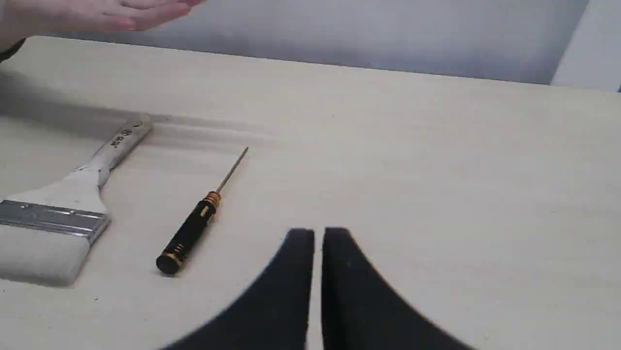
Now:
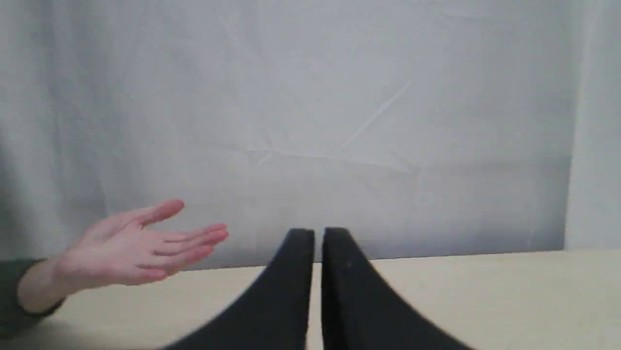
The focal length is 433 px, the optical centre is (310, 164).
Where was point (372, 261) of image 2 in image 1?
[355, 71]
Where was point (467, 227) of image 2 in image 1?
[460, 48]
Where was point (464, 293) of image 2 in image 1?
[442, 110]
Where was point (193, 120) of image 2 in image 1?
out of view
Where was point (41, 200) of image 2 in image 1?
out of view
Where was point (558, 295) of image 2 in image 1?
[533, 123]
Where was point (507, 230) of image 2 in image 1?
[500, 57]
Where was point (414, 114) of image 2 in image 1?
out of view
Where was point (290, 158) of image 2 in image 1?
out of view
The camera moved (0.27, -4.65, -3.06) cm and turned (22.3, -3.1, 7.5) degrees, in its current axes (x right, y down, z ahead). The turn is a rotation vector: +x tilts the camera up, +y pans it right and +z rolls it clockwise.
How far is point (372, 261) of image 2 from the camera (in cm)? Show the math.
In image 1: (355, 71)
Lens distortion: small
Corrected for the turn = (355, 71) rotated by (-22.3, 3.1, -7.5) degrees = (377, 235)
Disparity in y = 235 − 261 = -26 px
Pixels from centre = 235 − 164 = 71 px
Depth = (focal length × move down − pixels from centre × move ahead) / disparity = (433 × (-4.65) − 71 × (-3.06)) / (-26) = (-2013.45 − (-217.26)) / (-26) = -1796.19 / (-26) = 69.1 cm
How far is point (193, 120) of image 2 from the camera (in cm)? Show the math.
In image 1: out of view, so can't triangulate
Depth by eye ≈ 70.8 cm
